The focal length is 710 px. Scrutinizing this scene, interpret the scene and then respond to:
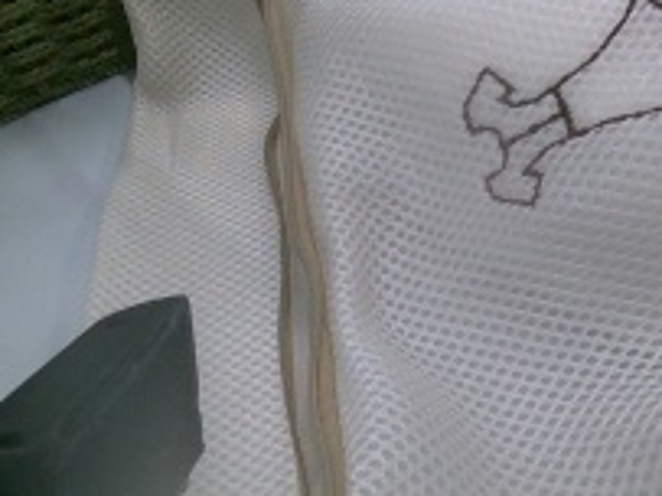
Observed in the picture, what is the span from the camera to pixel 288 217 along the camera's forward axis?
0.895ft

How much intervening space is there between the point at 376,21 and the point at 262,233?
0.288ft

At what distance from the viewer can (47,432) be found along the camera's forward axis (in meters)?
0.066

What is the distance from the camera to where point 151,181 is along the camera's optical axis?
11.83 inches

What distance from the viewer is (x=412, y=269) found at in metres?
0.208

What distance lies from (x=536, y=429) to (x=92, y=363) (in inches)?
4.71

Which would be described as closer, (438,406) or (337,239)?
(438,406)

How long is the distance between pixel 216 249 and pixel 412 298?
93 mm

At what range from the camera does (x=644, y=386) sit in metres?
0.160

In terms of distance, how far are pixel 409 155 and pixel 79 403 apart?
16.1cm

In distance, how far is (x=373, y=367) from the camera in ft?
0.587

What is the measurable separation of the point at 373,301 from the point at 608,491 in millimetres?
84

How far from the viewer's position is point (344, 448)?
16.3cm

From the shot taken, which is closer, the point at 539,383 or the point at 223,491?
the point at 539,383

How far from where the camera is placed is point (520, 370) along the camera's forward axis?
0.181m

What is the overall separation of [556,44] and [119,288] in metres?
0.169

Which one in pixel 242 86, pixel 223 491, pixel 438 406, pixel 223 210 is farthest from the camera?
pixel 242 86

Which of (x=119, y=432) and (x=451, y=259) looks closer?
(x=119, y=432)

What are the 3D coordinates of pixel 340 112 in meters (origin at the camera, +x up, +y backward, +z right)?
(0.044, -0.234, 0.004)

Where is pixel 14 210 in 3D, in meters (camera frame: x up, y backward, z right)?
(0.015, -0.312, -0.129)

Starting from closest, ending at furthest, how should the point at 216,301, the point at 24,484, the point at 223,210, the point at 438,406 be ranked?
the point at 24,484 < the point at 438,406 < the point at 216,301 < the point at 223,210

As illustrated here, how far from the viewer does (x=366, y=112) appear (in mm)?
229

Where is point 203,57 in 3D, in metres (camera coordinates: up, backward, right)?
(0.085, -0.332, -0.055)
